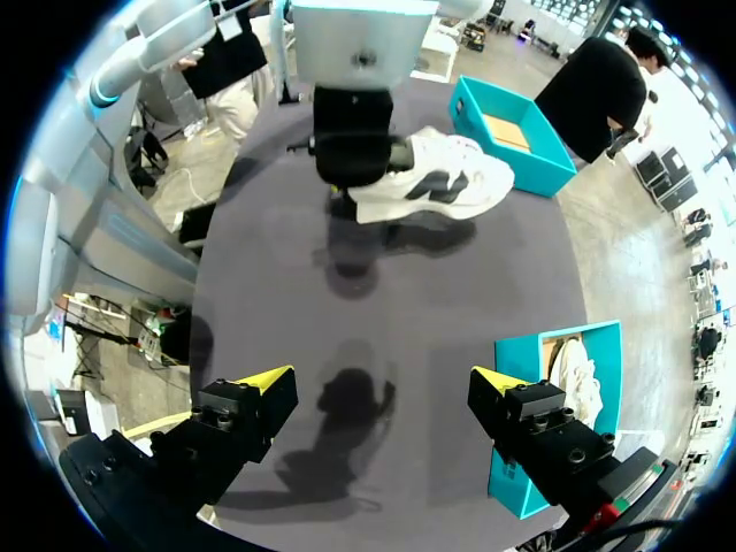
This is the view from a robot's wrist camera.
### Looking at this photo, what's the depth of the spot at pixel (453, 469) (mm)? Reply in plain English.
The distance from the camera to the spot at pixel (453, 469) is 370 mm.

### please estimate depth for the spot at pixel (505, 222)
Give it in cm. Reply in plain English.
The distance between the lens and the spot at pixel (505, 222) is 53.9 cm.

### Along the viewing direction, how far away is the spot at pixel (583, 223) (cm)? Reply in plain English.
From where the picture was taken, the spot at pixel (583, 223) is about 164.6 cm away.

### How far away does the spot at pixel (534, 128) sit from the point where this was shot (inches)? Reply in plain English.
The spot at pixel (534, 128) has a depth from the camera of 23.5 in.

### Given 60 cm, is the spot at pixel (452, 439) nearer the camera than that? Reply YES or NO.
YES

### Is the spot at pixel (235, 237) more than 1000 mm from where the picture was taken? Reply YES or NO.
NO

